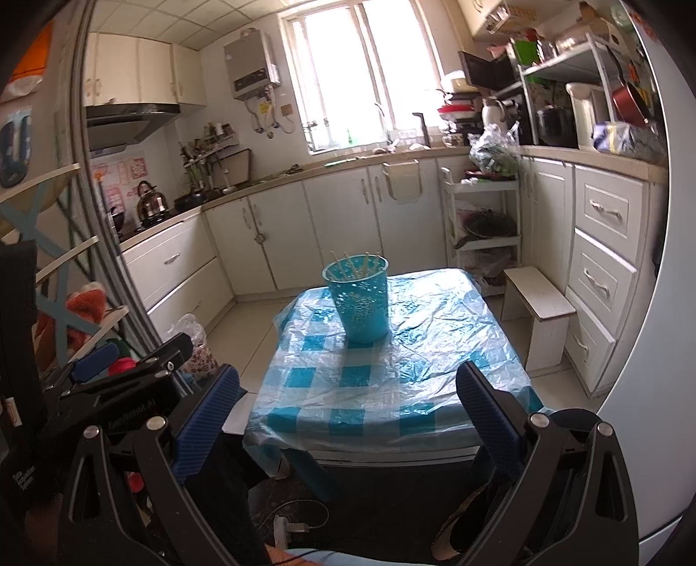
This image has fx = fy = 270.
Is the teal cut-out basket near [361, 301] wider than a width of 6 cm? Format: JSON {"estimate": true}
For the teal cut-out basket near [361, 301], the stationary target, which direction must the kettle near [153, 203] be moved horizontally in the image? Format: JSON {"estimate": "right"}
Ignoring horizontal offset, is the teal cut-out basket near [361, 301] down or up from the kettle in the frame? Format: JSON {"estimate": "down"}
